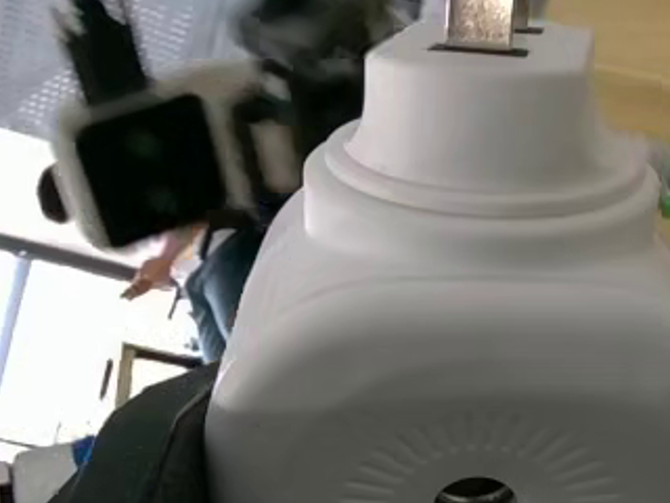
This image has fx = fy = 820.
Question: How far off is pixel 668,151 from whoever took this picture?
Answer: approximately 41.3 cm

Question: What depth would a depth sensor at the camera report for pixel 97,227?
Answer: approximately 24.9 cm

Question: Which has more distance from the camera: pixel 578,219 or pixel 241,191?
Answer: pixel 241,191

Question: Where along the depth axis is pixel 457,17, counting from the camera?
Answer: approximately 8.0 cm

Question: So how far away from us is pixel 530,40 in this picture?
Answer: approximately 8.3 cm

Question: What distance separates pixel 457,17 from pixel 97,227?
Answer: approximately 18.9 cm

